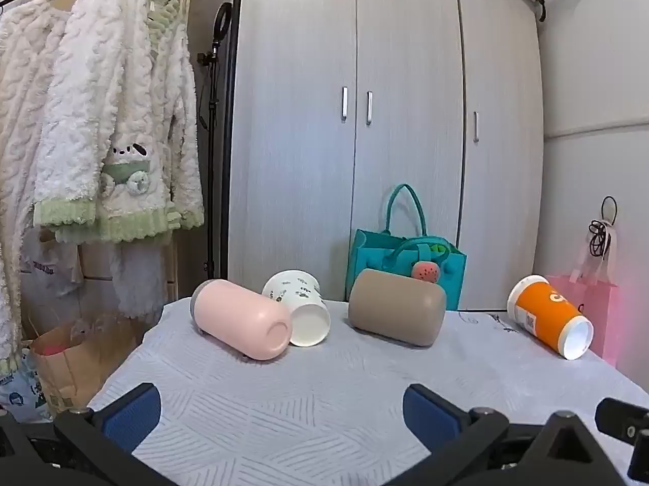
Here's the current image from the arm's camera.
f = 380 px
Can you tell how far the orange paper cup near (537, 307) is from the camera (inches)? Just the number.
17.9
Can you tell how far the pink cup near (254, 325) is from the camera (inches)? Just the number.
14.0
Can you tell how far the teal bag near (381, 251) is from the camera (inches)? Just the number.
34.8
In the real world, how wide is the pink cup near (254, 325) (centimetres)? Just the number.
5.9
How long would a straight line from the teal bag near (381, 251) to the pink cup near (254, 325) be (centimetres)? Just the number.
60.7
